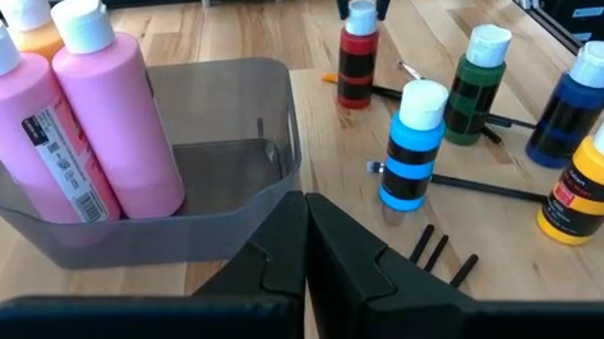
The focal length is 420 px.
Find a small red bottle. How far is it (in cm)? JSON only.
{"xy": [360, 35], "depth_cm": 35.2}
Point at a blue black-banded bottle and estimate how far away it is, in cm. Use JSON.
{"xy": [416, 122], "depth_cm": 25.6}
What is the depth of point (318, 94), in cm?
42.3
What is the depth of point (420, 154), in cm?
26.8
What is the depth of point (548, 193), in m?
0.311
